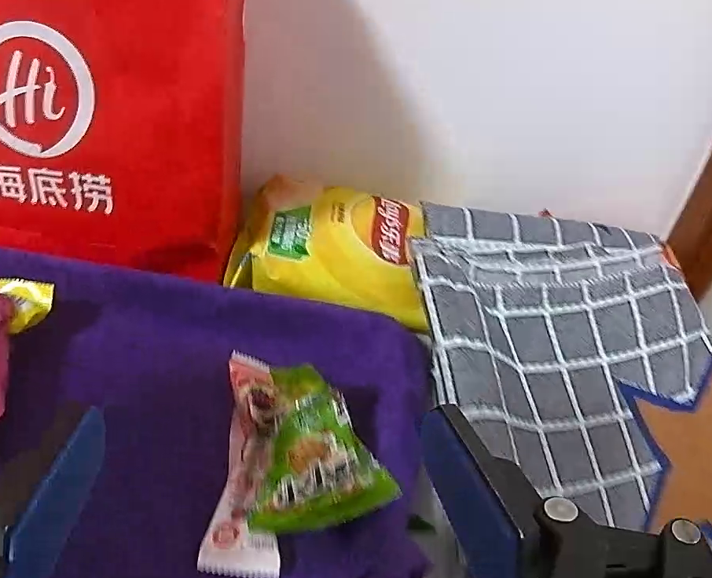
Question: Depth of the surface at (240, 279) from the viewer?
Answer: Approximately 306 millimetres.

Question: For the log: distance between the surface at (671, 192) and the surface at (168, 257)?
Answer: Approximately 486 millimetres.

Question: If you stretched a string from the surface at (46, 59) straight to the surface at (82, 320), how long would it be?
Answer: Approximately 170 millimetres.

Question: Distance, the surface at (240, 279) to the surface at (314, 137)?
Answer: Approximately 137 millimetres.

